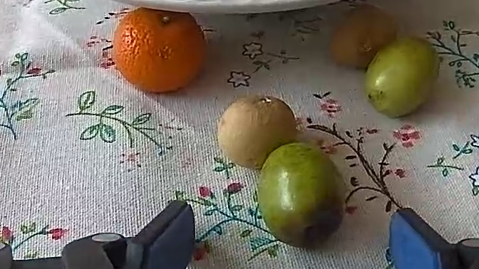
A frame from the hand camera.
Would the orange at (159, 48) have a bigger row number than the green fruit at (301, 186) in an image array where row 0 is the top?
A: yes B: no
B
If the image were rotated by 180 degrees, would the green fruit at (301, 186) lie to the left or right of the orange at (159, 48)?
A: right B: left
B
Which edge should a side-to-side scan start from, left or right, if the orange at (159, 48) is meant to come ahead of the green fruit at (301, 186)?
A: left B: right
A
